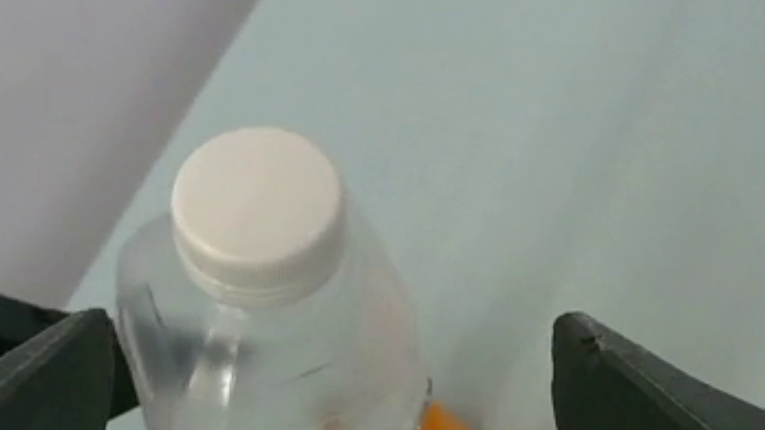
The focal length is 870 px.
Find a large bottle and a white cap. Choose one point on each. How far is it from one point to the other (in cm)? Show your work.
Large bottle: at (265, 316), depth ~ 21.1 cm
White cap: at (261, 195), depth ~ 19.5 cm
Difference in the image plane ~ 2.9 cm
Depth difference = 21.1 - 19.5 = 1.6 cm
Straight-line distance = sqrt(difference in the image plane**2 + depth difference**2) = sqrt(2.9**2 + 1.6**2) = 3.3 cm
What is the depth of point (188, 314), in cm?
22.1
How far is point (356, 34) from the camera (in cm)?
79.3
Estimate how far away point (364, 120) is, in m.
0.736
